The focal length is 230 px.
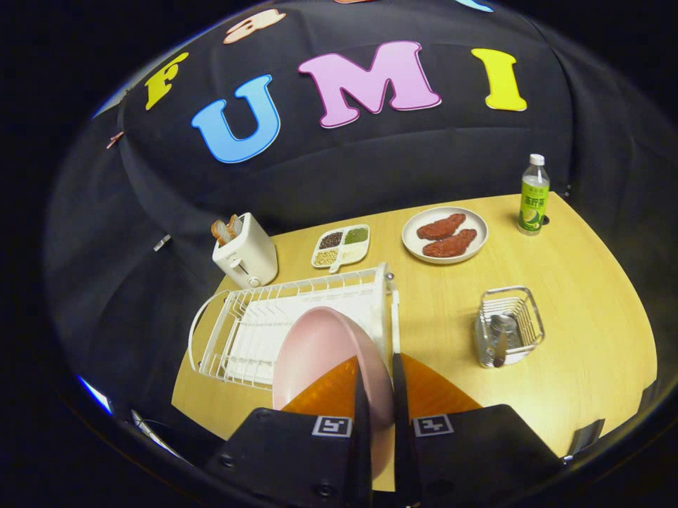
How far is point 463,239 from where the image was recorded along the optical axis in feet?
1.490

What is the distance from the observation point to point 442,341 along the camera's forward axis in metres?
0.325

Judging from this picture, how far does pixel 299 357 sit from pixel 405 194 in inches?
25.17

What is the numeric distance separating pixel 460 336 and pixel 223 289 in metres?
0.714

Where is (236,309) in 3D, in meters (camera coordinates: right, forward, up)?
(-0.290, 0.578, -0.167)

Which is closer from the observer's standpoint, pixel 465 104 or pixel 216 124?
pixel 465 104

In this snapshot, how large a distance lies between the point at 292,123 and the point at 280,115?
5.5 centimetres

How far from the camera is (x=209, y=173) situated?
0.708 meters

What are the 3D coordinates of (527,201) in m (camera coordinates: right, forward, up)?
(0.389, 0.358, 0.137)

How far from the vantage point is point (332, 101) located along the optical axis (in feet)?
1.670

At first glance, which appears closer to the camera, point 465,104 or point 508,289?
point 508,289

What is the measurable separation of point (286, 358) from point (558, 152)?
104.2 cm

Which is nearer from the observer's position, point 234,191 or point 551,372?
point 551,372

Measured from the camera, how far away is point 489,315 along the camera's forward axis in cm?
29.6

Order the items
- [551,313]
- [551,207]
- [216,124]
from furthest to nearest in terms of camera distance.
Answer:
[216,124] > [551,207] > [551,313]

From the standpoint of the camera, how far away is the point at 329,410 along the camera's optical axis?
7.8cm

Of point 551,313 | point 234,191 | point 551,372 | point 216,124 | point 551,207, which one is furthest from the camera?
point 234,191

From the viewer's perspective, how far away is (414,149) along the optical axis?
591 mm

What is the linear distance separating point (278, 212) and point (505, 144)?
81.5cm

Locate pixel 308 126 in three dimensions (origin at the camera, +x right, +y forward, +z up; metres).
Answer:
(-0.106, 0.573, 0.420)

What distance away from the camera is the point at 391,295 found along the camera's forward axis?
437 mm

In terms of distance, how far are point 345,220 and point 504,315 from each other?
1.868 ft

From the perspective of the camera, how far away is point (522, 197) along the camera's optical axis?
369 mm
